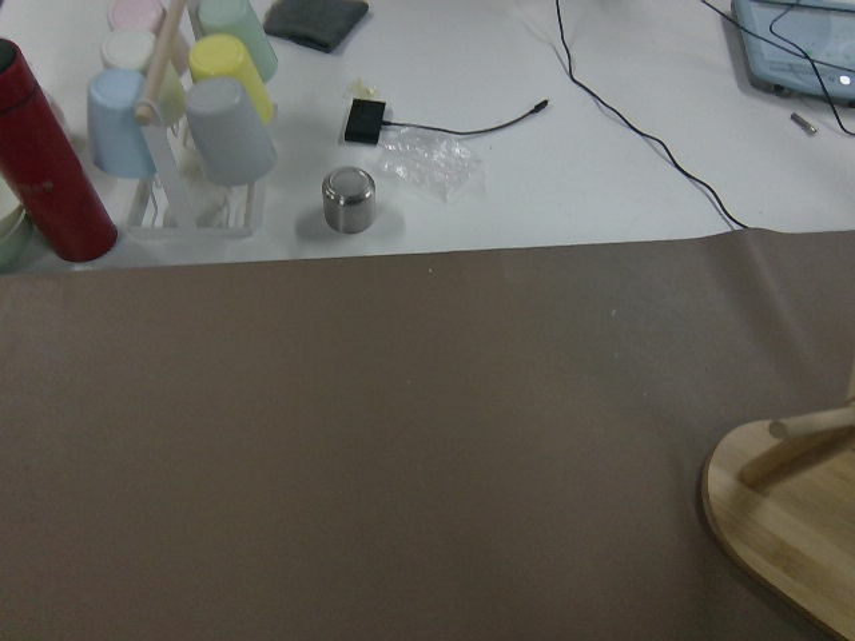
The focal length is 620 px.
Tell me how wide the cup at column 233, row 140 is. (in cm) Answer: approx. 6.1 cm
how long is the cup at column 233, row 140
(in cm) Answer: approx. 9.9 cm
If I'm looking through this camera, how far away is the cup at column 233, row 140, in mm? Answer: approx. 563 mm
